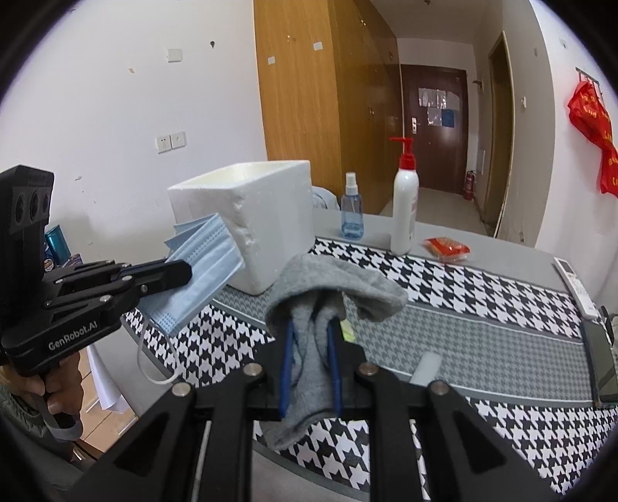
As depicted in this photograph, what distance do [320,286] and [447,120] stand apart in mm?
3870

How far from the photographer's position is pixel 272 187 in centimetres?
30.1

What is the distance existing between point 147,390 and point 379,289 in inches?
10.74

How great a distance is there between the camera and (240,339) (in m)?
0.27

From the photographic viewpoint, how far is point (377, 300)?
11.9cm

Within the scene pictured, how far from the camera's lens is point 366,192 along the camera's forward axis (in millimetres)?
1961

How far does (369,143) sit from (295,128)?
733 mm

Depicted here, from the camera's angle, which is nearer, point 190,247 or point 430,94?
point 190,247

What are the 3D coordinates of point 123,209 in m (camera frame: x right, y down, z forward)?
(-0.875, -0.250, 0.841)

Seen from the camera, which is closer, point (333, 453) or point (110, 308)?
point (110, 308)

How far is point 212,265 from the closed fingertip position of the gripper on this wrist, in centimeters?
9.0

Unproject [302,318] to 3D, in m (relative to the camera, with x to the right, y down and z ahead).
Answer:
(-0.003, 0.026, 0.110)

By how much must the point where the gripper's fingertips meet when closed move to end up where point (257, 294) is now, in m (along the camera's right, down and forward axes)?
(-0.076, 0.008, 0.206)

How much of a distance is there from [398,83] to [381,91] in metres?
1.22

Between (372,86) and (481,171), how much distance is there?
1.86 m

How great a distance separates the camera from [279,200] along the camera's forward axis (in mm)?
321

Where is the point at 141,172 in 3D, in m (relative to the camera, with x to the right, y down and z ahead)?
(-0.810, -0.438, 0.872)

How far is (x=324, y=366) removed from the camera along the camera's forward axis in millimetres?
97

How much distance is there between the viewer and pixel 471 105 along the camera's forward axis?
88.63 inches

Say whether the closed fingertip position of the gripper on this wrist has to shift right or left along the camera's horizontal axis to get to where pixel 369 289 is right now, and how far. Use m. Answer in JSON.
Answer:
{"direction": "right", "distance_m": 0.029}

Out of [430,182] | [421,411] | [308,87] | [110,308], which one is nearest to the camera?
[421,411]

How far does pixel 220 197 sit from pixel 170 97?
45.33 inches

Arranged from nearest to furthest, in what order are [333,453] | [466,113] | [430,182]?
[333,453], [466,113], [430,182]

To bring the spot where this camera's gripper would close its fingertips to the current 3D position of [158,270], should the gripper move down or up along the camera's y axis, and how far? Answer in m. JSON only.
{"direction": "up", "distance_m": 0.032}

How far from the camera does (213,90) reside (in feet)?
3.43

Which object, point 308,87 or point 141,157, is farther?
point 308,87

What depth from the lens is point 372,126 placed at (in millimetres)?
1795
